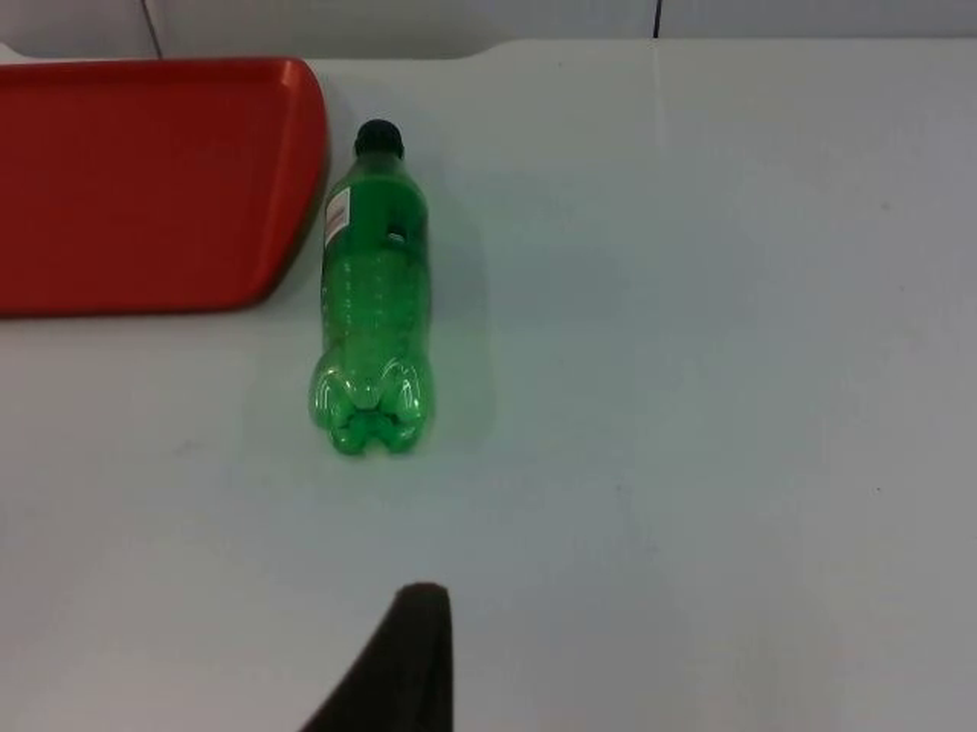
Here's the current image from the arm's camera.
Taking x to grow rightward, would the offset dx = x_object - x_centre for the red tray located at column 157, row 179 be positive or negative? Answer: negative
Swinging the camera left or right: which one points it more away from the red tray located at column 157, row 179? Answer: right
